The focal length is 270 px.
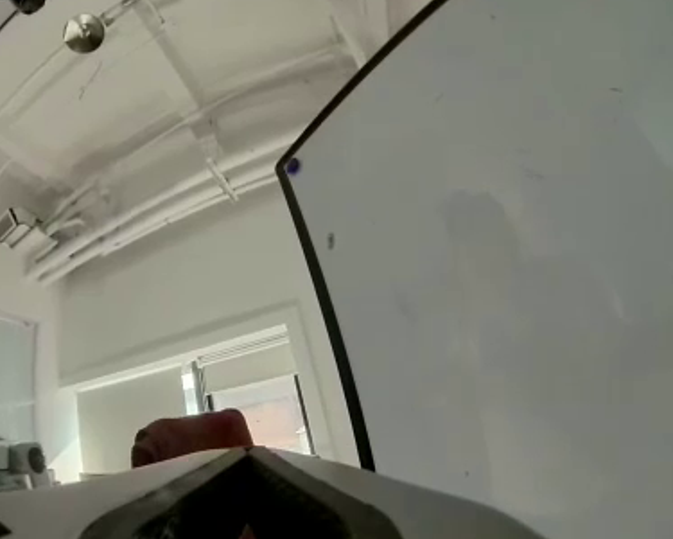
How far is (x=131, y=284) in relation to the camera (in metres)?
1.818

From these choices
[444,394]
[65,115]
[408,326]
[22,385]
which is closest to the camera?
[444,394]

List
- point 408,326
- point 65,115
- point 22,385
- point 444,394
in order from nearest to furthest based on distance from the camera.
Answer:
point 444,394 → point 408,326 → point 22,385 → point 65,115

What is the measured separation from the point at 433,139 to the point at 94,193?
97.84 inches

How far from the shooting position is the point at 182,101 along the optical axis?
5.786 ft

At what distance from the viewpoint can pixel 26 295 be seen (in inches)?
54.98

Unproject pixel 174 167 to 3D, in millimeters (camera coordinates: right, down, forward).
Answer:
(-1429, -1011, 2192)

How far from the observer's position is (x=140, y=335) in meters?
1.641

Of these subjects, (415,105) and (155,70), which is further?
(155,70)

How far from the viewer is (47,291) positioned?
1.639m

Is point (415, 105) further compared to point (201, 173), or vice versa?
point (201, 173)

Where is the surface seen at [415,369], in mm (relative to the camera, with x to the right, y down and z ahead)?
(90, 105, 294)

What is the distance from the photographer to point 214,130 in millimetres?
2100

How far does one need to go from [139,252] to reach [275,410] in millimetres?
1764

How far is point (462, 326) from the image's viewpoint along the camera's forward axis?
0.276m

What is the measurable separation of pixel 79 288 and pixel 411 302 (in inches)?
115.72

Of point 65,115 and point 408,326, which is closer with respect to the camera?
point 408,326

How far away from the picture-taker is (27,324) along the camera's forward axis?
1339 millimetres

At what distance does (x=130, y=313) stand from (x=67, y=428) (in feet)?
4.266

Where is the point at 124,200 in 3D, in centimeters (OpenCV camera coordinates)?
(-195.7, -75.8, 207.7)

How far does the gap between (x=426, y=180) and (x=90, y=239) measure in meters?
2.331

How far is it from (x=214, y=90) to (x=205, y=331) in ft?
6.486

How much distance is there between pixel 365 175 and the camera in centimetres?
38.1
